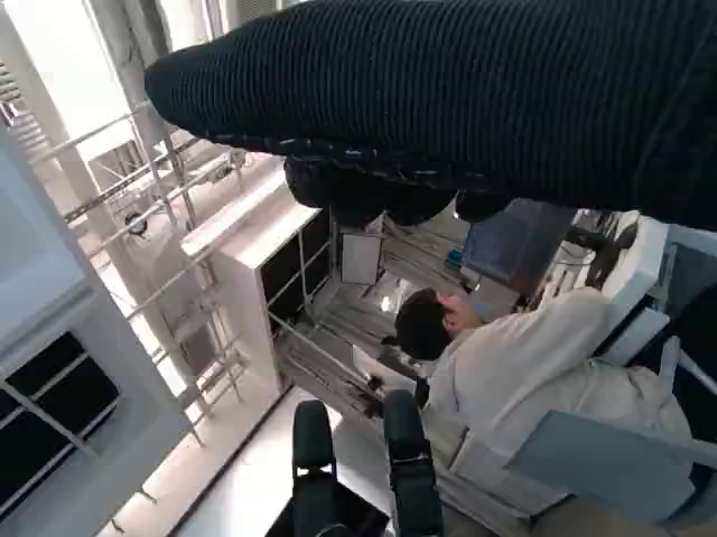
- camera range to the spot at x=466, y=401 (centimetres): 109.5
